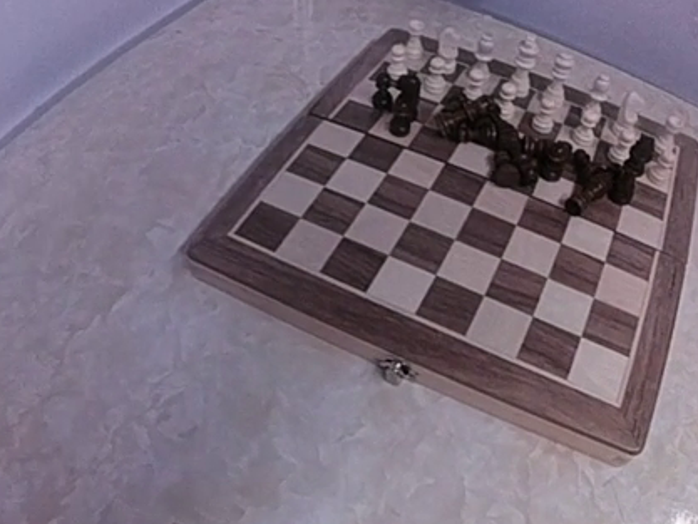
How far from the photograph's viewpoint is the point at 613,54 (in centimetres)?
58.9

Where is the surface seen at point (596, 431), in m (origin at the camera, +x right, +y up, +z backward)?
(0.129, -0.089, -0.282)

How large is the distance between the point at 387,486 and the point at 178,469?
0.11m

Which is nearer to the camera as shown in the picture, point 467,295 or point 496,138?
point 467,295

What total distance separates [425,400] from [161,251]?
19.9 cm

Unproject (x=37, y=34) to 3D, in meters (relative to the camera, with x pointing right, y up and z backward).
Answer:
(-0.294, 0.211, -0.474)

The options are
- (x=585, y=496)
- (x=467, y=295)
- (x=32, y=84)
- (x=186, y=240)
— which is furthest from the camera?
(x=32, y=84)

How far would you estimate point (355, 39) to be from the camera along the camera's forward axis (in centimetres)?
53.6

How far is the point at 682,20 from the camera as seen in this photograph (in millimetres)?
513

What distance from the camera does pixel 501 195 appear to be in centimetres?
38.0

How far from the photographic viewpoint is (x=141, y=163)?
437 mm

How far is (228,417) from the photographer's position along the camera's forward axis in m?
0.32

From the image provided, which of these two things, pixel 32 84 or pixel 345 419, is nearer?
pixel 345 419

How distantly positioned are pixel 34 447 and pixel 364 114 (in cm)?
31.7

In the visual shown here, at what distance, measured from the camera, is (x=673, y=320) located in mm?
321

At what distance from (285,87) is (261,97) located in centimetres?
2.3

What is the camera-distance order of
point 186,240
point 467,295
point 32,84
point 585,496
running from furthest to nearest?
1. point 32,84
2. point 186,240
3. point 467,295
4. point 585,496

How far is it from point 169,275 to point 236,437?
121mm

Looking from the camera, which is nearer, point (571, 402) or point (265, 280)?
point (571, 402)

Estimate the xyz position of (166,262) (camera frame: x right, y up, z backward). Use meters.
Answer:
(-0.121, 0.001, -0.381)

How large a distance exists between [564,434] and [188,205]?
0.29 meters

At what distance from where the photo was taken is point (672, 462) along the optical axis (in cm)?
29.3

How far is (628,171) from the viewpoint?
1.233 feet
